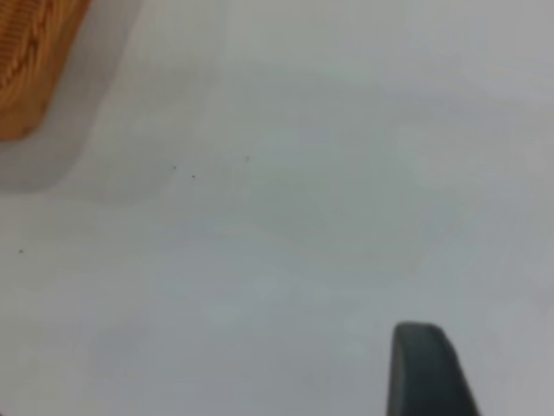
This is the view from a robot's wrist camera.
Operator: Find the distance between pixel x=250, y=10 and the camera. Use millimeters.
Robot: Looks like 526 mm.
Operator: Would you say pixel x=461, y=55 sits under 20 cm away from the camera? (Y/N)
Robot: N.
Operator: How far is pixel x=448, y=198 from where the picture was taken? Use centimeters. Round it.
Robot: It's roughly 47 cm from the lens.
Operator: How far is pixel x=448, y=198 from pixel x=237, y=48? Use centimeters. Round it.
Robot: About 18 cm apart.
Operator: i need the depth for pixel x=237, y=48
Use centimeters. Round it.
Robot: Roughly 51 cm.
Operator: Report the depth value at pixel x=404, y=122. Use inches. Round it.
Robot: Depth: 19 in.
